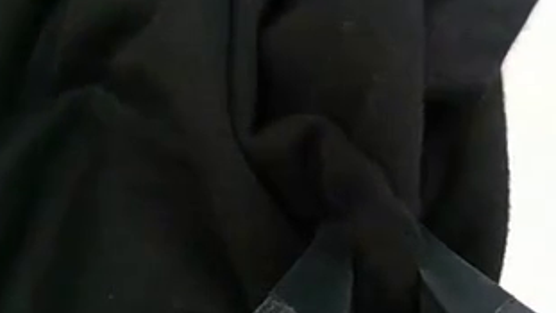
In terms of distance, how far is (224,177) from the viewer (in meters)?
0.12

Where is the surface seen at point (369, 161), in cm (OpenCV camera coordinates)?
(1.7, 0.1, 10.9)

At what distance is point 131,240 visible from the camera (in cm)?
13.1

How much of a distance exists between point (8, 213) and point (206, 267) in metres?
0.05

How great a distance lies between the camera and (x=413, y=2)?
111mm

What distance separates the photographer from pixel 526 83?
0.17m

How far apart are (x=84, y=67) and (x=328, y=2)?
5.9 centimetres

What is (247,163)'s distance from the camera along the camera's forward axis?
0.399 ft

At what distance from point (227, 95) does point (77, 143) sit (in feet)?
0.13

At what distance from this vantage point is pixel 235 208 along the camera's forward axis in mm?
122

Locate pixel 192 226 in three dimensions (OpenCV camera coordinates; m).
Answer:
(-0.018, 0.015, 0.128)

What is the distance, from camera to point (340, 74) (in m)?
0.12

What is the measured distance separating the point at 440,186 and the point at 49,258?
0.294 ft

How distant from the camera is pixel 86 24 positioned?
0.13 m

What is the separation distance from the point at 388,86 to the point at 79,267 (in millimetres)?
80

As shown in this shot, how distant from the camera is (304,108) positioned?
0.12 metres

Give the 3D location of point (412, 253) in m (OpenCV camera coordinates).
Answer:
(0.021, 0.015, 0.089)

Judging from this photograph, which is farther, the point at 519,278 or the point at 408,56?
the point at 519,278
